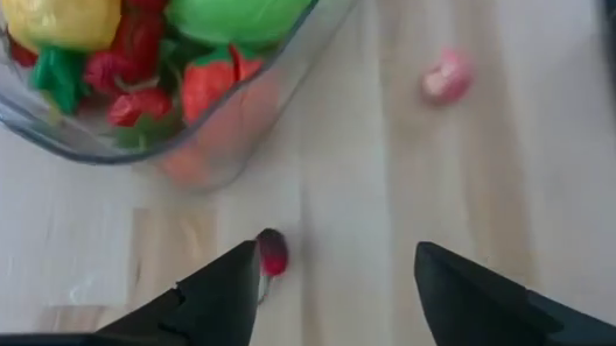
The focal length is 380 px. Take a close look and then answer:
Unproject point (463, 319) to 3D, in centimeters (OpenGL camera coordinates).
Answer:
(3.3, -3.1, -7.9)

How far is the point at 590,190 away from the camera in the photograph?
0.213 m

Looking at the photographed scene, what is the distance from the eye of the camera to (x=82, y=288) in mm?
184

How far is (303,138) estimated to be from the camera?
21.0 cm

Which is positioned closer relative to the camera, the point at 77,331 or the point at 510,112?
the point at 77,331

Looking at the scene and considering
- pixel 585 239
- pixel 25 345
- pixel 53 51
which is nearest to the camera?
pixel 25 345

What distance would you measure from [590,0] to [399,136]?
157 millimetres

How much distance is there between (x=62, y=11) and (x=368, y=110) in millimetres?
150

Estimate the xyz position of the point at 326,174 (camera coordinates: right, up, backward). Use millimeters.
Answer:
(10, -1, -206)

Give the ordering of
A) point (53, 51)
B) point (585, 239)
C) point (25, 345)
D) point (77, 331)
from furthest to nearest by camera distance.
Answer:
point (585, 239), point (77, 331), point (53, 51), point (25, 345)

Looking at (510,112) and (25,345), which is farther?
(510,112)

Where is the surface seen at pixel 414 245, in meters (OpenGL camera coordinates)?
(0.057, -0.039, -0.200)

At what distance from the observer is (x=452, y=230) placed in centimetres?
20.3

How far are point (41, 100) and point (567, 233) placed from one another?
297mm

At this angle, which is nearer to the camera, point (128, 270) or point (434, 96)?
point (128, 270)

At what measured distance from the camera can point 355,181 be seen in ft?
0.675

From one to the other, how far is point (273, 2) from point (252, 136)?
6.3cm

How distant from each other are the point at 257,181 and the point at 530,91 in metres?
0.168

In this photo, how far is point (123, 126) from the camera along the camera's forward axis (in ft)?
0.577

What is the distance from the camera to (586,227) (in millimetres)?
208

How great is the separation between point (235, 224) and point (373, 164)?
0.267 ft

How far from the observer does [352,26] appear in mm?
228

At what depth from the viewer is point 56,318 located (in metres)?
0.180
